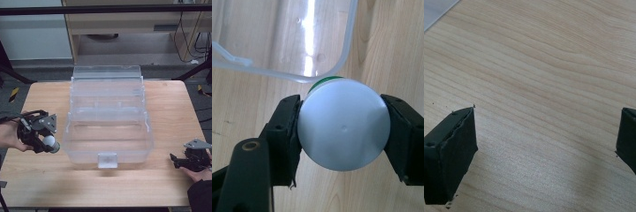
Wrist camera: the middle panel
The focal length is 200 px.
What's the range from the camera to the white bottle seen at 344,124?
About 8.6 centimeters.

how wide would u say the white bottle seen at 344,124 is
Maybe 4.0 centimeters.

